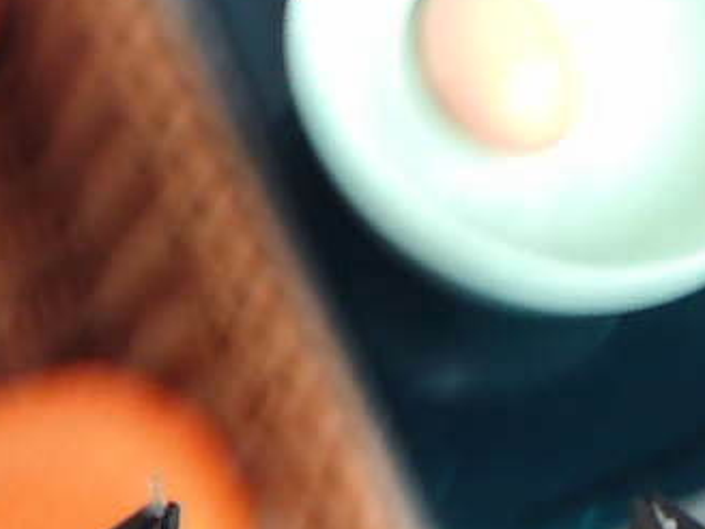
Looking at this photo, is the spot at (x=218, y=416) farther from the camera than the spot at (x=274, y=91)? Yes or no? No.
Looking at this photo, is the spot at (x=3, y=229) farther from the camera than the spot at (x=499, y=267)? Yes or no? Yes.
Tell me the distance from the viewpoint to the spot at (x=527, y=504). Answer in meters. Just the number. 0.26
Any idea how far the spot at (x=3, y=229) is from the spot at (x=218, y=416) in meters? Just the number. 0.09
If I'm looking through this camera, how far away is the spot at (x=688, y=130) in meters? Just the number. 0.29
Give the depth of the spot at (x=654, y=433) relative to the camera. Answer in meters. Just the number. 0.28
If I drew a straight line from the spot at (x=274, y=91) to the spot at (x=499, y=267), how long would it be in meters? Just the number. 0.10
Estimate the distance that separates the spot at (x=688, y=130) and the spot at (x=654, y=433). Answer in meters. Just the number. 0.09
